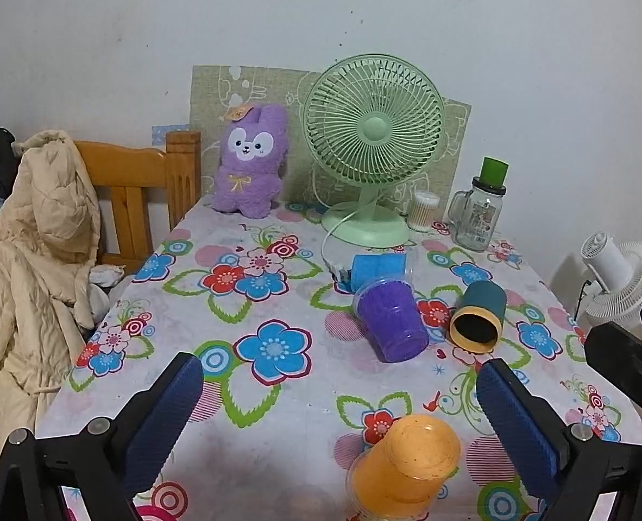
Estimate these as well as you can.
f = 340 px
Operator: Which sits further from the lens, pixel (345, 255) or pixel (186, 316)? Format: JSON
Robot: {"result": "pixel (345, 255)"}
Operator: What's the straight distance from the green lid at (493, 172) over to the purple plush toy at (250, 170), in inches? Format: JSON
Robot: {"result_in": 18.4}
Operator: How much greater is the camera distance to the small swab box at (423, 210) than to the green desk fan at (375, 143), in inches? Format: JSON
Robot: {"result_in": 7.8}
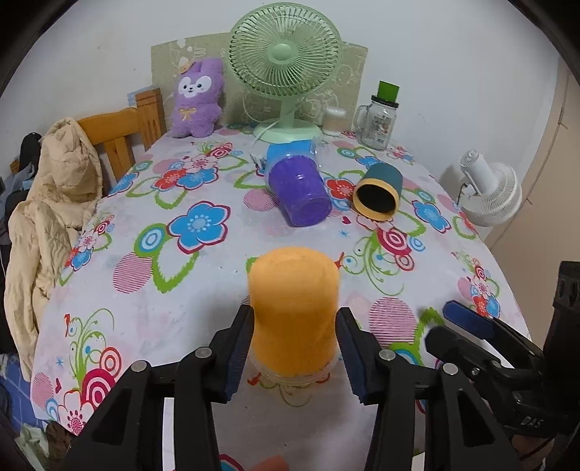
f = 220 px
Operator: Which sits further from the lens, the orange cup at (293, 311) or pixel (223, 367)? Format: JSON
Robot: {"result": "orange cup at (293, 311)"}
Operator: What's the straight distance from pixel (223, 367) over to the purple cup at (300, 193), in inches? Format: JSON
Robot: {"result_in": 8.3}
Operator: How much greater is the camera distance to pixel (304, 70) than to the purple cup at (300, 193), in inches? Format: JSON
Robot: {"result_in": 2.4}
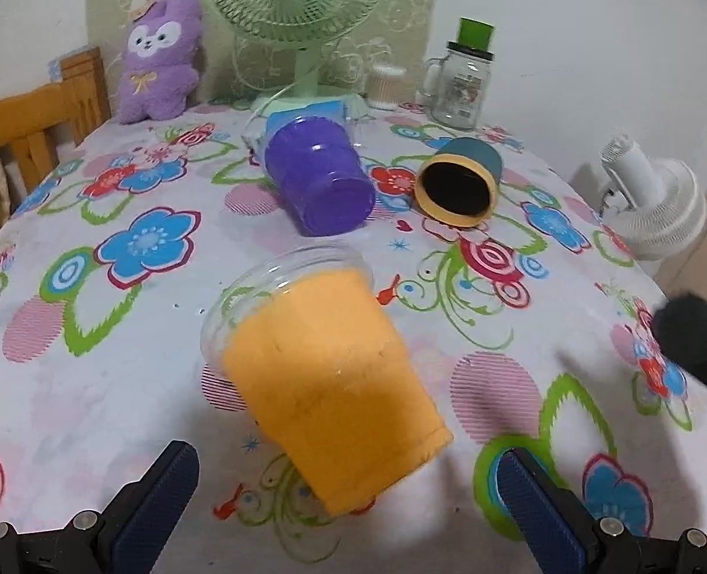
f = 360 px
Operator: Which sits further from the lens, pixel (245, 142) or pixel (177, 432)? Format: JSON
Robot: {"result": "pixel (245, 142)"}
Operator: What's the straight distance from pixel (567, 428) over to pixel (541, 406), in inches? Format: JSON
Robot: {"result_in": 0.8}
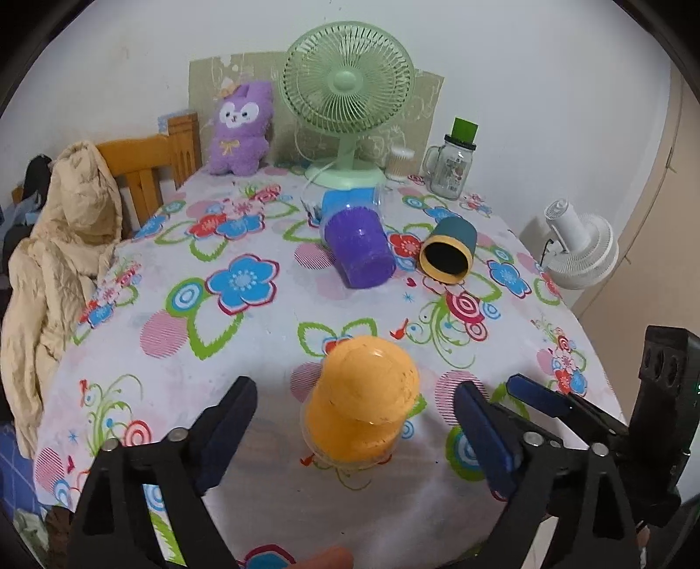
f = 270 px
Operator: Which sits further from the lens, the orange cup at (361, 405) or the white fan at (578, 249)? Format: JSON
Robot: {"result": "white fan"}
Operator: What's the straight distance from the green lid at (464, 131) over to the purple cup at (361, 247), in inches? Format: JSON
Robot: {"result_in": 16.3}
